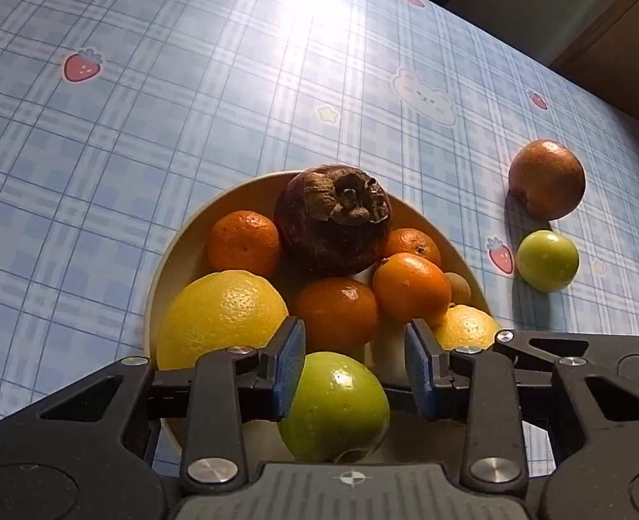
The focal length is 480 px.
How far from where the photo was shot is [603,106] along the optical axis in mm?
576

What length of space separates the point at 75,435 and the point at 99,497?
16mm

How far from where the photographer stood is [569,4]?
34.76 inches

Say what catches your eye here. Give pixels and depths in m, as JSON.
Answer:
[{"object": "table", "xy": [107, 139], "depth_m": 0.247}]

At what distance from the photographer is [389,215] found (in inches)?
9.32

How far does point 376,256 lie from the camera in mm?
239

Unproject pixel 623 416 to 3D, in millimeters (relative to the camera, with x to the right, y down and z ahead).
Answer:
(56, 31, 74)

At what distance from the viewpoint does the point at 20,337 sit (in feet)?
0.619

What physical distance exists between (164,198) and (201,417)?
19.1 cm

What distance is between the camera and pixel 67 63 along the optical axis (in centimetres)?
25.3

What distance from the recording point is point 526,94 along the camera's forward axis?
0.472 m

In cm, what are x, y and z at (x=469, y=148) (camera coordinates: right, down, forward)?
(12.4, -9.1, 37.8)

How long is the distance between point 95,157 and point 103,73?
6.5 cm

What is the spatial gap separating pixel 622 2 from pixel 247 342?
748 mm

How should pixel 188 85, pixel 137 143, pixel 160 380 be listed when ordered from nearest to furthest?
pixel 160 380, pixel 137 143, pixel 188 85

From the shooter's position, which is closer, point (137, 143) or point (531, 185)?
point (137, 143)

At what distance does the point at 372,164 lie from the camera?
0.323 m
